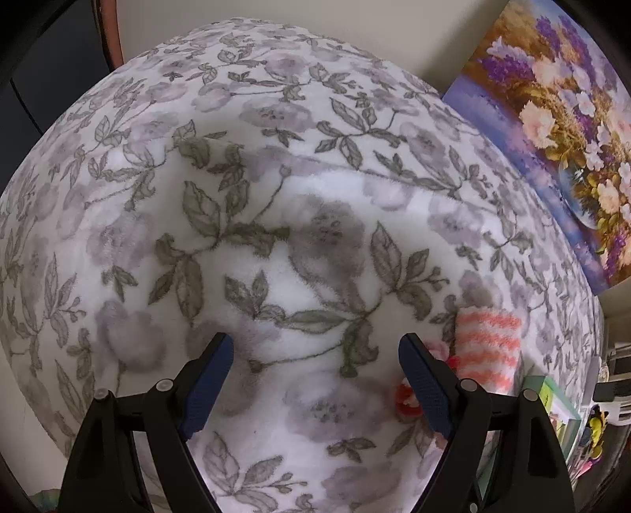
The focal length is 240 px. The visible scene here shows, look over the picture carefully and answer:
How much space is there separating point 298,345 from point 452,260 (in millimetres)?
153

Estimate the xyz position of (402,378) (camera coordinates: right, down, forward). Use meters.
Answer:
(0.066, 0.080, 0.159)

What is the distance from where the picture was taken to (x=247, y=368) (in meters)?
0.142

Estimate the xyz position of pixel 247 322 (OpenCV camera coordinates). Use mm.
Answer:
(-43, 34, 150)

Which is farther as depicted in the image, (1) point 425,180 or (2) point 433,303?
(1) point 425,180

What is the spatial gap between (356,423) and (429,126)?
13.25 inches

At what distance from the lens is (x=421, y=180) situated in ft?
0.702

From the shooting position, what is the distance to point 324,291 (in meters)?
0.165

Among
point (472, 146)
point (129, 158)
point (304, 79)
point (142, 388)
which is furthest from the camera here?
point (472, 146)

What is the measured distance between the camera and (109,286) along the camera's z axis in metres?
0.134

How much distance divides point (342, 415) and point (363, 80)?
0.380 meters

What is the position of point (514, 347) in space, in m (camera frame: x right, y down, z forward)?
(0.170, 0.065, 0.145)

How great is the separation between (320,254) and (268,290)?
45mm

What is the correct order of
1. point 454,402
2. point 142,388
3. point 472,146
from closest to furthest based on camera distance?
point 454,402 → point 142,388 → point 472,146

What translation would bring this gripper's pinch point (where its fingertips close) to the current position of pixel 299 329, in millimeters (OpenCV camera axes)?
(-9, 4, 24)

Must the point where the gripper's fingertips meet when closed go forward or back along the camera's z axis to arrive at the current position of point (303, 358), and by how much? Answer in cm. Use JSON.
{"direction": "forward", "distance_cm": 2.0}

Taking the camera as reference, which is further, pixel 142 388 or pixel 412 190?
pixel 412 190

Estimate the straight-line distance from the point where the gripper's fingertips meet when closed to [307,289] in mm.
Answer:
40

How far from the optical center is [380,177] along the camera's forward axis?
0.183 meters

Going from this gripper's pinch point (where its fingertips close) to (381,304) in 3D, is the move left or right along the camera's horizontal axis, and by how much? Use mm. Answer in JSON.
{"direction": "right", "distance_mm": 49}

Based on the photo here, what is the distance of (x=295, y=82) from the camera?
0.743ft

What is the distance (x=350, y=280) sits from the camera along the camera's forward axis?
6.71 inches

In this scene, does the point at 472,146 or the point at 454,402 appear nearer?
the point at 454,402

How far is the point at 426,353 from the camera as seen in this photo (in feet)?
0.309

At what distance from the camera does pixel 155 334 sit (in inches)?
5.28

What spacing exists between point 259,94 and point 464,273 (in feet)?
0.919

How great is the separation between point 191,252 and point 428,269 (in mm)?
184
